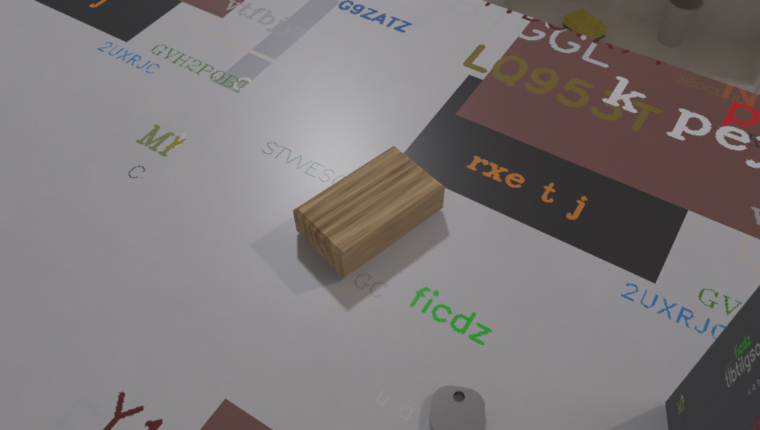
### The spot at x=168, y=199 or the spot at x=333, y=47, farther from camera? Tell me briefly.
The spot at x=333, y=47 is the farther one.

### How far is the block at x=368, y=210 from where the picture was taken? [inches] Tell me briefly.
10.4 in or so.

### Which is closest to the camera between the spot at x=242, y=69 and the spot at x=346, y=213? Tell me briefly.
That would be the spot at x=346, y=213.

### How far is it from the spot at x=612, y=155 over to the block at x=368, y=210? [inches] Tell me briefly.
approx 4.6 in

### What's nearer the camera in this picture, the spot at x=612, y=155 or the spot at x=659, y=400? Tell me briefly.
The spot at x=659, y=400, by the look of it.

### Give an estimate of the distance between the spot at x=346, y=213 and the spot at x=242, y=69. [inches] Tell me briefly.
Somewhere around 4.8 in.

